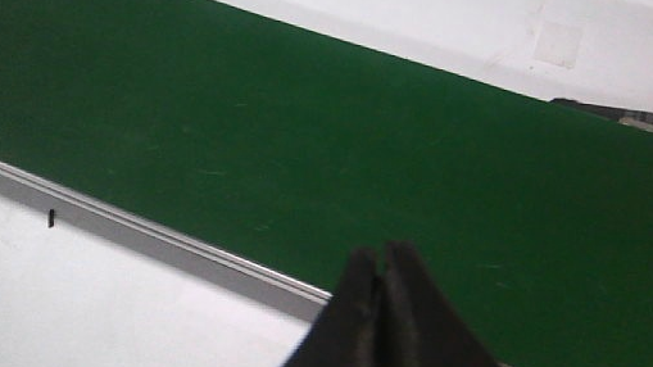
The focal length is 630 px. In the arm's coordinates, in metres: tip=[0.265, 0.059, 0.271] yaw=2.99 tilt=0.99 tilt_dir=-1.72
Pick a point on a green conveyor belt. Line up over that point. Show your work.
Green conveyor belt: at (590, 240)
Going straight down, the gripper lands: below the image
Gap right in the image ≈ 0.099 m
Gap up in the image ≈ 0.096 m
Image right, in the arm's axes = (cos(yaw), sin(yaw)) = (cos(2.99), sin(2.99)) = (-0.989, 0.151)
Image up, in the arm's axes = (-sin(yaw), cos(yaw)) = (-0.151, -0.989)
Move = gap right · image right + gap up · image up = 0.099 · (-0.989, 0.151) + 0.096 · (-0.151, -0.989) = (-0.112, -0.080) m
Goal = tip + move = (0.265, 0.059) + (-0.112, -0.080) = (0.153, -0.021) m
Length of the move = √((-0.112)² + (-0.080)²) = 0.138 m
Lined up to begin with (within 0.02 m)? 0.138 ≥ 0.02, so no
